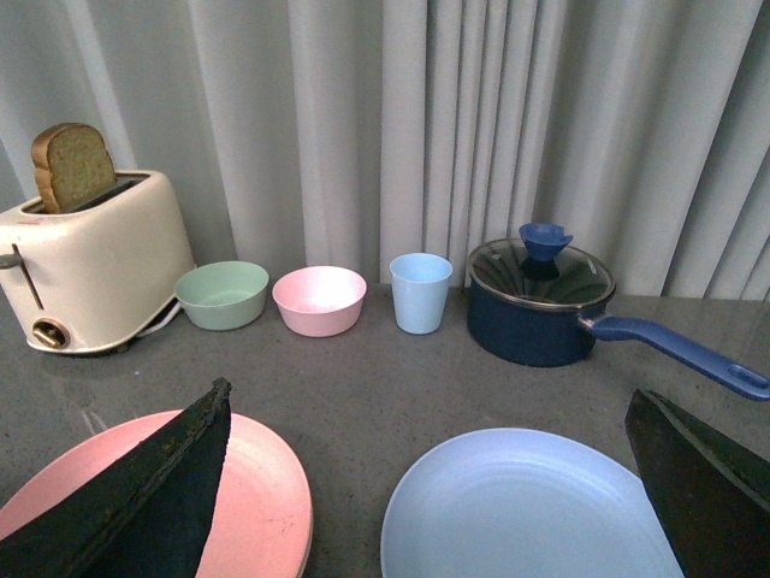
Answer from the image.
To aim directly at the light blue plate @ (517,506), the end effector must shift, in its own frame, down.
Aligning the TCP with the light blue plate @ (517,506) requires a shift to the right.
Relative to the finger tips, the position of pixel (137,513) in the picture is lower.
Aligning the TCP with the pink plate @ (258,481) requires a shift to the left.
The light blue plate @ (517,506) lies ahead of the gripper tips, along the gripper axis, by 0.172 m.
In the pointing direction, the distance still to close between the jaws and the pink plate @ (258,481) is 0.186 m.
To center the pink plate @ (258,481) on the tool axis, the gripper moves 0.113 m left and 0.258 m down.
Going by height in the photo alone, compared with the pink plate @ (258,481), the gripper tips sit higher.
